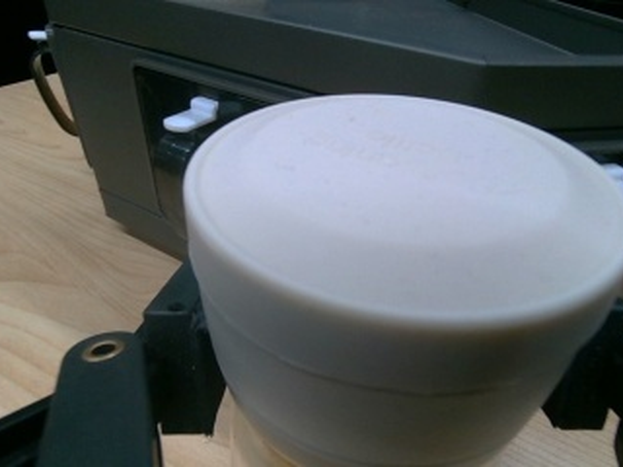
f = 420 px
Is the spot at <36, 300> less than 10 centimeters from the camera? no
How much is the distance from the spot at <32, 121> to the spot at <588, 407>? 43.3 centimeters
Guess how far the spot at <172, 368> is from the lens. 7.3 centimeters
How far into the scene is the spot at <189, 417>, counting from the camera? 7.7 centimeters
Work out which of the spot at <588, 407> and the spot at <32, 121> is closer to the camera. the spot at <588, 407>
